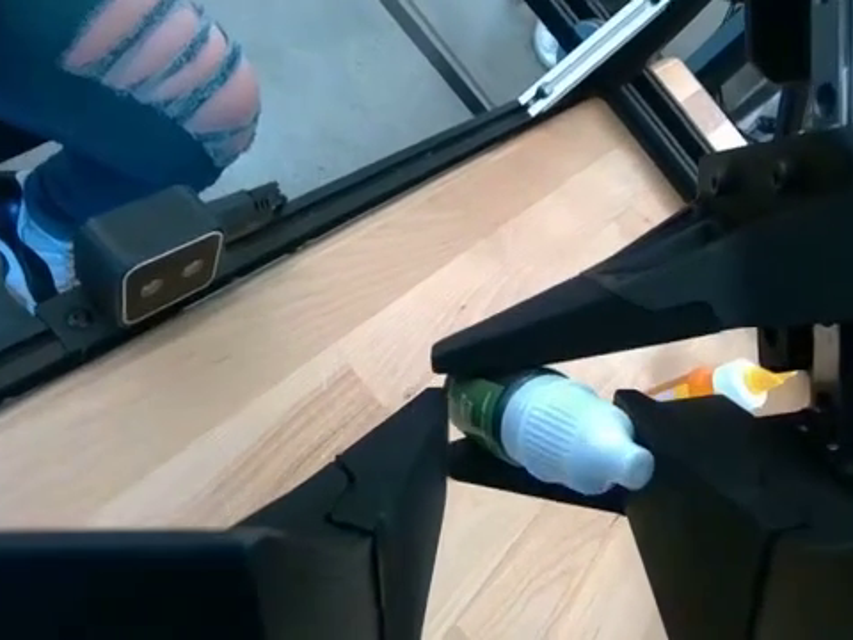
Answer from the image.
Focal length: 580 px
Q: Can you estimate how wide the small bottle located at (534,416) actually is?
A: 0.6 inches or so.
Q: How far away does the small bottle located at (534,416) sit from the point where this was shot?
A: Roughly 3.7 inches from the viewpoint.
